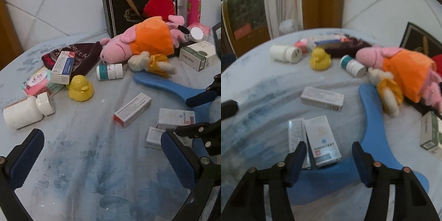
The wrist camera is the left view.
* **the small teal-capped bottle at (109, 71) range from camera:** 30.6 centimeters
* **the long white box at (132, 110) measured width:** 2.9 centimeters
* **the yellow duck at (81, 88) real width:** 5.1 centimeters
